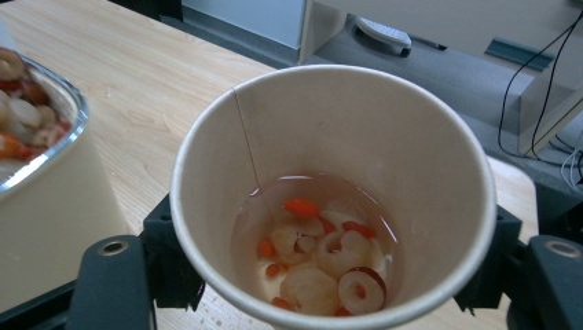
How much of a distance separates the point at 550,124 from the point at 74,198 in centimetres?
154.0

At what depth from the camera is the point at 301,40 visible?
151.8 centimetres

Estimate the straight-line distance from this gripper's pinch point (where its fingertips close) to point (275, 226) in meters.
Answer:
0.024

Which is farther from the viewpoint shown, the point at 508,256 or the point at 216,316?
the point at 216,316

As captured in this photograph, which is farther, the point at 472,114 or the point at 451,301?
the point at 472,114

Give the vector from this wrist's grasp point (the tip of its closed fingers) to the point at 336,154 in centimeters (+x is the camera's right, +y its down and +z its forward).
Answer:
(1.0, -1.1, 1.0)

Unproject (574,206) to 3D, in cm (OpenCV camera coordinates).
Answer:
(103.9, 15.5, 108.9)

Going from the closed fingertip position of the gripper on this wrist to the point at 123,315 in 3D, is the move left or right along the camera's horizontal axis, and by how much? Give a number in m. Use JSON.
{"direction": "left", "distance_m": 0.036}

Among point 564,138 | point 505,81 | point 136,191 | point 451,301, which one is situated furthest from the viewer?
point 505,81

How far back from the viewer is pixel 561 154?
1.300 m

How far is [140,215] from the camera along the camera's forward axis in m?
0.256

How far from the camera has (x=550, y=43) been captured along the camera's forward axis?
93.8 cm

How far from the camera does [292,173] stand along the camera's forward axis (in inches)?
5.14

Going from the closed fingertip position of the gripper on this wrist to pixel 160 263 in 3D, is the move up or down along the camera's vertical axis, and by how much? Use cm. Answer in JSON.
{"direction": "down", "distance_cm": 1.8}

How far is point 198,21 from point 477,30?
4.674ft

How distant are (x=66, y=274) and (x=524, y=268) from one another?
8.32 inches

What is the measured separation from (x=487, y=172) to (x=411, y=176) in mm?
28

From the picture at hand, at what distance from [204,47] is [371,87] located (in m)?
0.425

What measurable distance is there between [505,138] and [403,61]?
0.696 m

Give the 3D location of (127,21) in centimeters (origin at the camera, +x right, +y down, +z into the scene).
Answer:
(-26.8, -23.5, 48.5)

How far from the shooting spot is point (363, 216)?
0.124 metres

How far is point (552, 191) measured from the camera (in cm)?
114.9

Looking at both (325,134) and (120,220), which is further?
(120,220)

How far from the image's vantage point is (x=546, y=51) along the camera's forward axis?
103.9 centimetres

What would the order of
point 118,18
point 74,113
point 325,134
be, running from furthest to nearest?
point 118,18 → point 74,113 → point 325,134

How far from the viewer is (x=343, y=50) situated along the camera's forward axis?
174.2 centimetres

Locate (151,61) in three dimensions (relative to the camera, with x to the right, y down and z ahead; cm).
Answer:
(-19.4, -14.5, 41.6)
